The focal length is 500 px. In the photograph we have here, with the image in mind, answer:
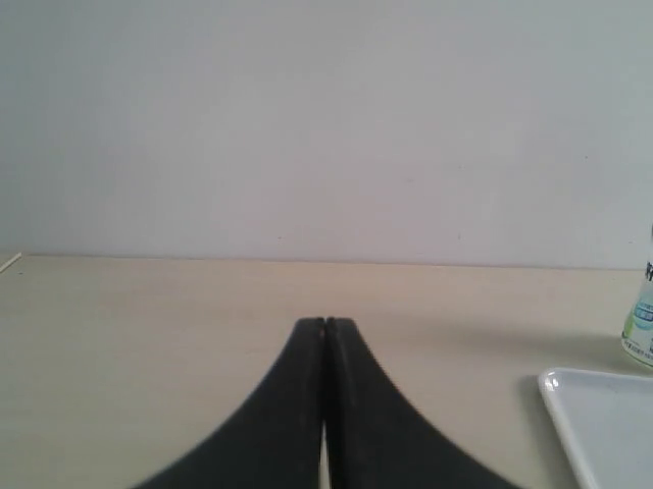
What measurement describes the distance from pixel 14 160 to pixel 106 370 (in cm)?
33.4

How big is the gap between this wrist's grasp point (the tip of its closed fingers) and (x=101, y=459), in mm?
338

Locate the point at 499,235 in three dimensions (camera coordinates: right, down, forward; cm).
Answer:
(24.6, 1.9, 71.1)

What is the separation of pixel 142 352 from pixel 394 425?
0.476 metres

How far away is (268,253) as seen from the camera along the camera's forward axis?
2.311 feet

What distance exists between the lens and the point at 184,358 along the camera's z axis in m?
0.495

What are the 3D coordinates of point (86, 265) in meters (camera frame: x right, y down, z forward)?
(-0.317, 0.057, 0.671)

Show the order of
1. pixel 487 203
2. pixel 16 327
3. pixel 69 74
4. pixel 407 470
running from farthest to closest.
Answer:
pixel 487 203 > pixel 69 74 > pixel 16 327 > pixel 407 470

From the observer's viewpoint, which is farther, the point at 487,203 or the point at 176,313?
the point at 487,203

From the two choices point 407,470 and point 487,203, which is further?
point 487,203

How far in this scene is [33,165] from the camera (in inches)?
25.43

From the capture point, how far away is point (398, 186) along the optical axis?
0.675m

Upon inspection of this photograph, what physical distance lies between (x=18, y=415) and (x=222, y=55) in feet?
1.384

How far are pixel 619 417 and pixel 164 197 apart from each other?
1.836 feet

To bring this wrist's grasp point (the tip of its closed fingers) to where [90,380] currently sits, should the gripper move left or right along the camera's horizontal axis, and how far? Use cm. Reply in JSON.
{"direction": "left", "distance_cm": 21.4}

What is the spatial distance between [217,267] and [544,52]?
19.52 inches

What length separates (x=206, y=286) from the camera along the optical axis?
0.633 m

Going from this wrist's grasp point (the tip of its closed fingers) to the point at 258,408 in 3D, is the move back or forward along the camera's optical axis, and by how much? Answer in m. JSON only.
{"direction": "back", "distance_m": 0.041}

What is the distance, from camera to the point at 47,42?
589 millimetres

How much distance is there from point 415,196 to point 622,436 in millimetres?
359

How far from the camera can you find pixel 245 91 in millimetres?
616

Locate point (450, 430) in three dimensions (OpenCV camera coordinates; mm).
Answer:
(104, 173, 421)

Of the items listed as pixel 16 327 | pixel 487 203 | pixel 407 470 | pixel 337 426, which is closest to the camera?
pixel 407 470

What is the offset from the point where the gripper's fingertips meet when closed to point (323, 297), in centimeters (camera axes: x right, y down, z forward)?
(-0.3, 6.2, 49.9)

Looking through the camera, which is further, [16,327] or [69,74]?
[69,74]

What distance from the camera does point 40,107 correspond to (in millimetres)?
618

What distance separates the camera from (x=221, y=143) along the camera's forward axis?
2.104 feet
